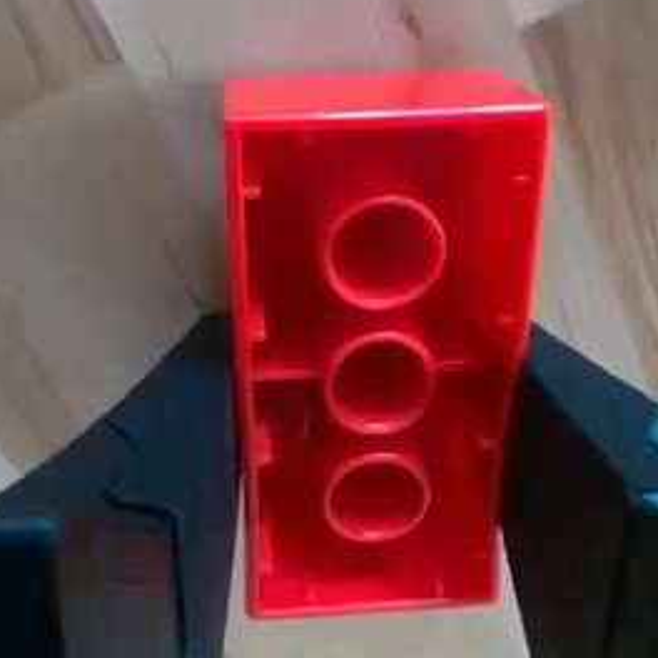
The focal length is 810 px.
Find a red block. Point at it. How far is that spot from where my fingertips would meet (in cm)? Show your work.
Where the fingertips would meet: at (359, 349), depth ≈ 10.9 cm
Red block: at (382, 322), depth ≈ 8.8 cm
Ahead = object depth - fingertip depth = 8.8 - 10.9 = -2.1 cm
Right of the fingertips ≈ 0.0 cm
Down from the fingertips ≈ -0.6 cm
Total distance = sqrt(ahead^2 + right^2 + down^2) = sqrt((-2.1)^2 + 0.0^2 + (-0.6)^2) = 2.2 cm
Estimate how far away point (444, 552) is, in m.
0.10
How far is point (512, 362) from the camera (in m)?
0.09
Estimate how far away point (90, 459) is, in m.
0.07
